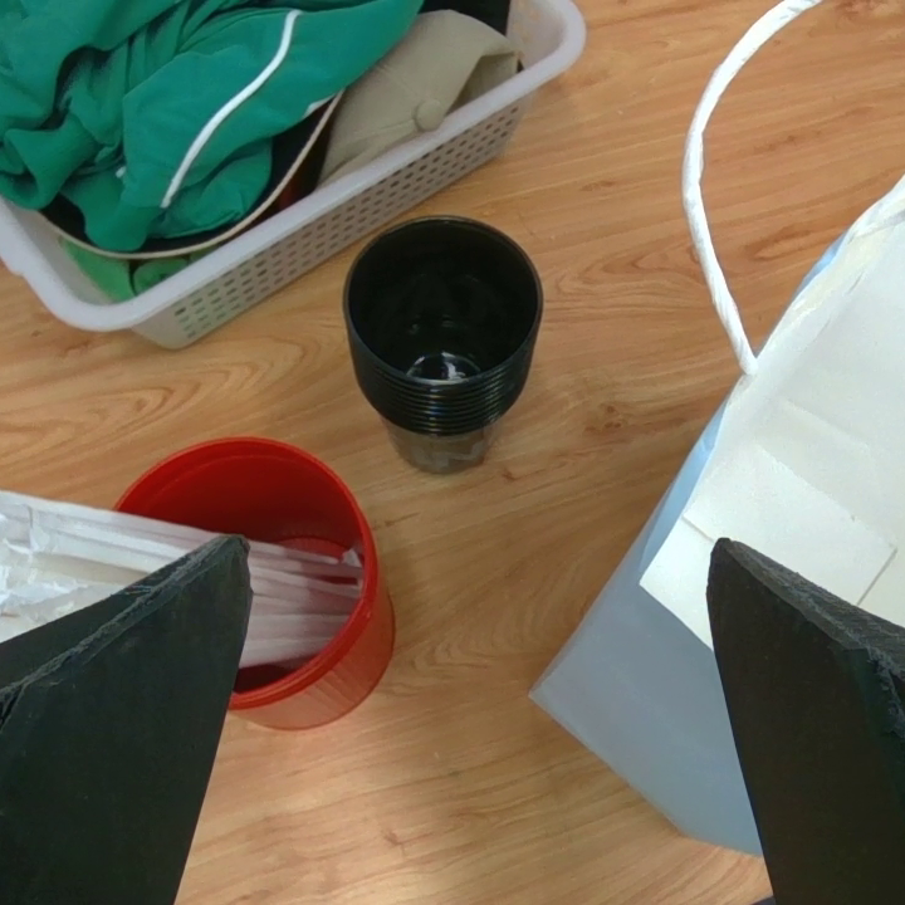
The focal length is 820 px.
the green garment at (82, 86) left or right of hand: left
lateral move to align with the red cup: left 0.107 meters
forward gap from the fingertips along the approach axis to the red cup: 0.144 meters
